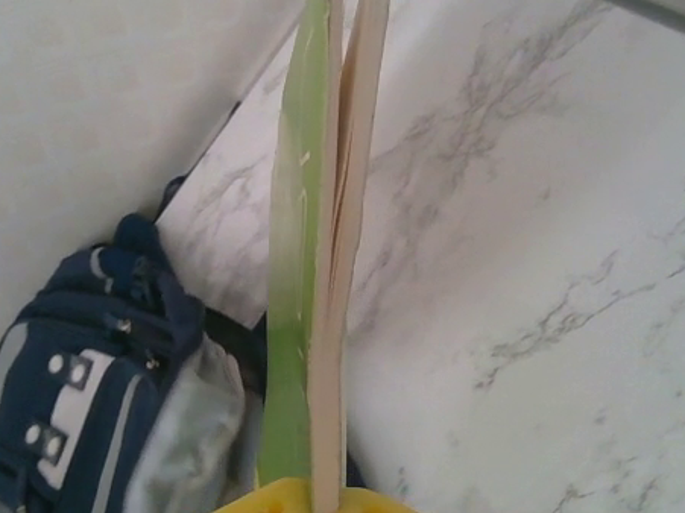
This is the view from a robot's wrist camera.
From the lens, the backpack at (59, 419) is about 0.458 metres away.
Seen from the camera, the book at (318, 222) lies at a depth of 0.083 metres.
Looking at the surface at (600, 324) and the surface at (410, 375), the camera sits closer to the surface at (600, 324).
The range from the camera to the surface at (85, 475) is 0.412 metres.
From the viewpoint of this photo, the surface at (129, 32) is 0.484 metres away.
From the surface at (129, 32) to the book at (318, 222) it is 0.471 metres.
